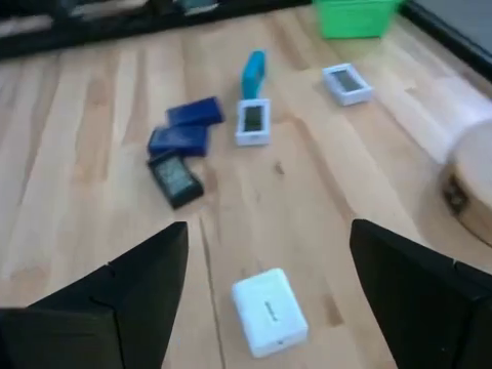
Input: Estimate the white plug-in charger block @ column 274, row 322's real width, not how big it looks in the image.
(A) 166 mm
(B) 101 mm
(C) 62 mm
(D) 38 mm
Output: (D)
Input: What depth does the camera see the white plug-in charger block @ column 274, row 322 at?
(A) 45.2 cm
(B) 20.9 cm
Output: (B)
